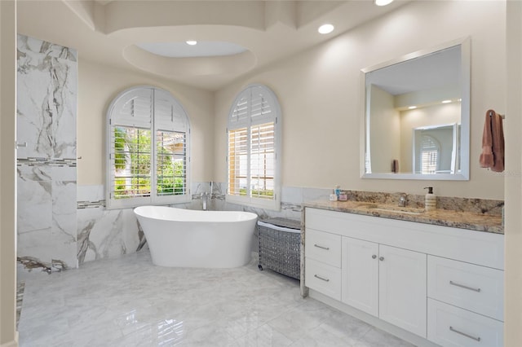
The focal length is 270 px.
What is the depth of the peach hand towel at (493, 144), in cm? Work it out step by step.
Edge pixels: (492, 109), (492, 171)
Actual span ≈ 37.0 cm
Span in pixels = 171 - 109 = 62 px
Depth = focal length × actual span / span in pixels = 270 × 37.0 / 62 = 161.1 cm
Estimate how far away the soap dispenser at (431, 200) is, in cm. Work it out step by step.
Edge pixels: (430, 186), (430, 210)
Actual span ≈ 18.7 cm
Span in pixels = 210 - 186 = 24 px
Depth = focal length × actual span / span in pixels = 270 × 18.7 / 24 = 210.4 cm
